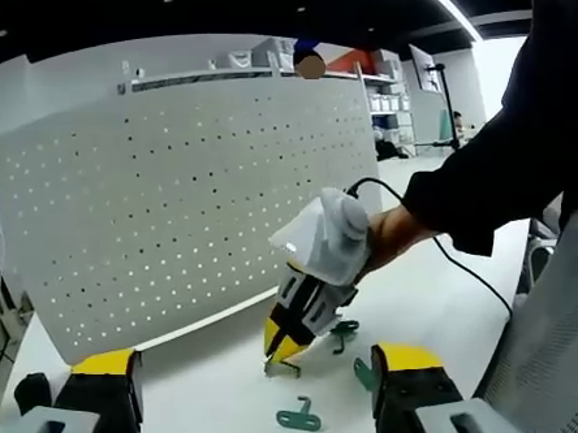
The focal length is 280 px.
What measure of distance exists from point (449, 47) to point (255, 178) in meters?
6.363

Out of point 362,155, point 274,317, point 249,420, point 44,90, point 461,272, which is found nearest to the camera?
point 249,420

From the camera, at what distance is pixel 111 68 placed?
2.128 meters

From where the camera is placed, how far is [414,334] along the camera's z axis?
12.35 inches

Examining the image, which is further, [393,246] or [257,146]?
[257,146]

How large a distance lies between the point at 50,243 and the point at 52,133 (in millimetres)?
148

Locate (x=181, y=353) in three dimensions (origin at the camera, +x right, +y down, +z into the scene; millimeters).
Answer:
(-152, 201, 345)

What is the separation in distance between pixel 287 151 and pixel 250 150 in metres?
0.071

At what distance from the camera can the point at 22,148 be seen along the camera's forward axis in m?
0.222

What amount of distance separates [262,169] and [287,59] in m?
2.911

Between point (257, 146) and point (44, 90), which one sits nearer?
point (257, 146)

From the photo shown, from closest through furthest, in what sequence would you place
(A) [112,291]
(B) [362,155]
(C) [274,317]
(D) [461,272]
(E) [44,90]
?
(C) [274,317], (A) [112,291], (D) [461,272], (B) [362,155], (E) [44,90]

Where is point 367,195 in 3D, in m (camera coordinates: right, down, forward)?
(0.180, -0.047, 0.610)

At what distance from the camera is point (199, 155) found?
376 mm

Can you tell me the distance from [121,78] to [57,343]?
2.901 meters

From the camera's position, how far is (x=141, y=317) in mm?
348

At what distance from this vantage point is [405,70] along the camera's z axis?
4870 millimetres

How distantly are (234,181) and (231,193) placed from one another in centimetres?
1.9

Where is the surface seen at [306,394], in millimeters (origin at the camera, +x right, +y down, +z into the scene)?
(25, 194, 257)

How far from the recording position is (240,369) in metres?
0.307

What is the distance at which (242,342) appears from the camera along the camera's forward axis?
0.360m

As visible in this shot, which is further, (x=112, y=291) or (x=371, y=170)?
(x=371, y=170)

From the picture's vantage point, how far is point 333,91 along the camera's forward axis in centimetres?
51.7
